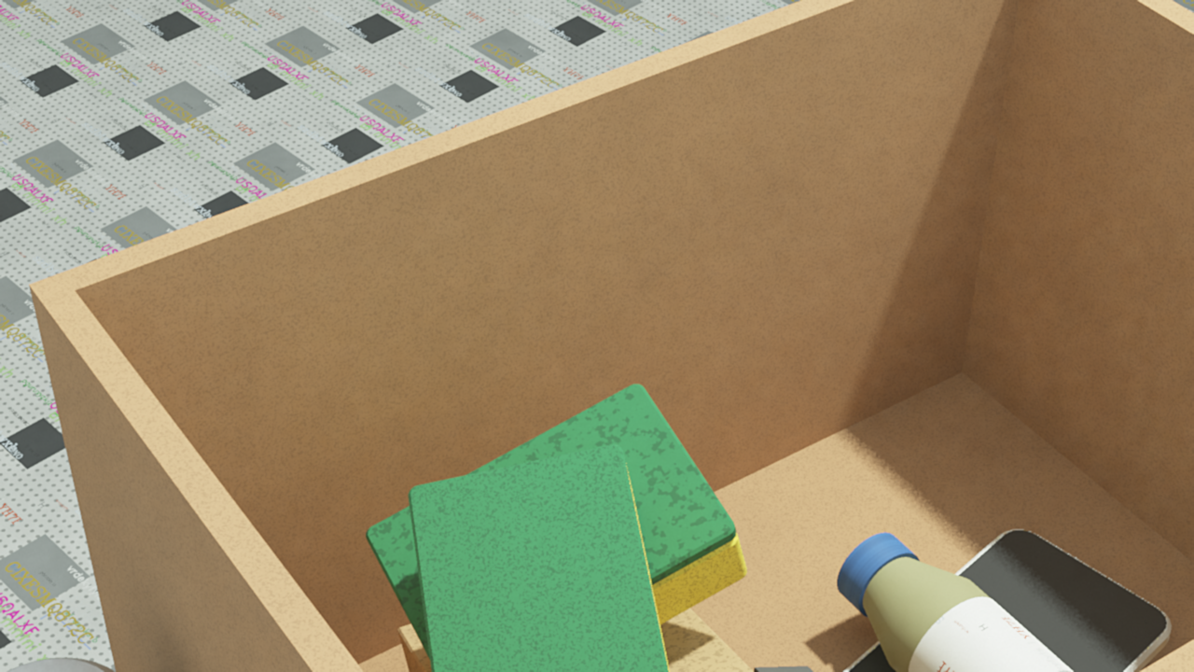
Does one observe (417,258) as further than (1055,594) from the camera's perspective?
No

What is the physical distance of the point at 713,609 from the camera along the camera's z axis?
80.7 centimetres

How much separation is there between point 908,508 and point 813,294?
0.10 m

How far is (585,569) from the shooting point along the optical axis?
0.60m

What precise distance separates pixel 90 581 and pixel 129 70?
778 mm

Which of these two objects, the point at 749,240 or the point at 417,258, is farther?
the point at 749,240

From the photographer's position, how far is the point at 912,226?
2.734 ft

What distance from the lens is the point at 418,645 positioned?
2.354 ft

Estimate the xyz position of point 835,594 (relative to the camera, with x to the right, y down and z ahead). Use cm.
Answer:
(9.3, 10.1, 81.3)

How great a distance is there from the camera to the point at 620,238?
29.02 inches

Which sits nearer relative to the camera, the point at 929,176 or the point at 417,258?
the point at 417,258

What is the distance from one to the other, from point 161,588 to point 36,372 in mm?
1365

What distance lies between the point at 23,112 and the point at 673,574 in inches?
69.21

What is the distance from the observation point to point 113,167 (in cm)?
216.8

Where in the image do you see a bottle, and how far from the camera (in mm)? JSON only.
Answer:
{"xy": [935, 615], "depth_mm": 739}

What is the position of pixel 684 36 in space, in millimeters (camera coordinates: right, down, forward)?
(99, -341, 2364)

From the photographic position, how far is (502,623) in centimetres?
59.0

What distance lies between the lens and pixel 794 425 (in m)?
0.86
